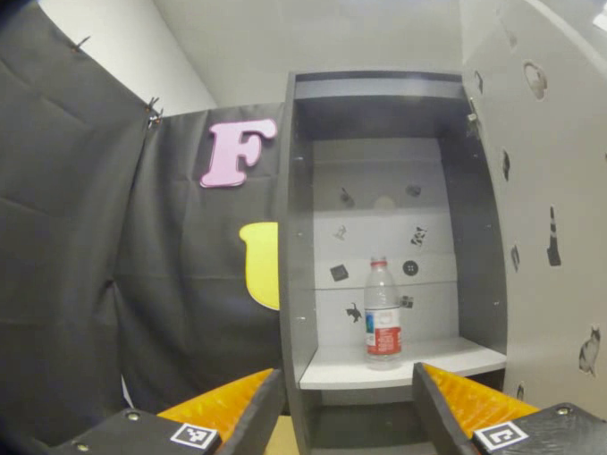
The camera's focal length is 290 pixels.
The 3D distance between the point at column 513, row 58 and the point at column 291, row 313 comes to 55.2 cm.
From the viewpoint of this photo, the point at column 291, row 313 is 42.1 cm away.
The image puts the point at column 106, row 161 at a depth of 93.9 cm.
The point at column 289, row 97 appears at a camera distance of 51.3 cm.
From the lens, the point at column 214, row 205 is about 100.7 cm away.
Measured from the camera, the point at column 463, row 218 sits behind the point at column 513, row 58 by 34.2 cm.
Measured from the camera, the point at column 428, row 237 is 68.7 cm away.
